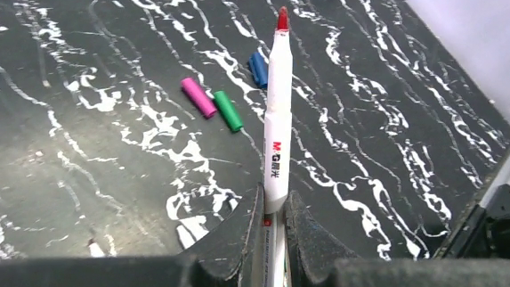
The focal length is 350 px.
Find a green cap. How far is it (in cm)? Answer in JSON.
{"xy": [228, 111], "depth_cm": 33.9}
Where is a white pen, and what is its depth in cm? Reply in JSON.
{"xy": [279, 80], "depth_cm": 12.0}
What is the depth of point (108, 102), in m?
0.301
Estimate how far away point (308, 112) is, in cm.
39.6
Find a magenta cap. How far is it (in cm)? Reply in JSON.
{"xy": [190, 87], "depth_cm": 33.2}
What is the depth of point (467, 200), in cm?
45.4
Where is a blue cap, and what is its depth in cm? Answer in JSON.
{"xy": [258, 67], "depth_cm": 38.0}
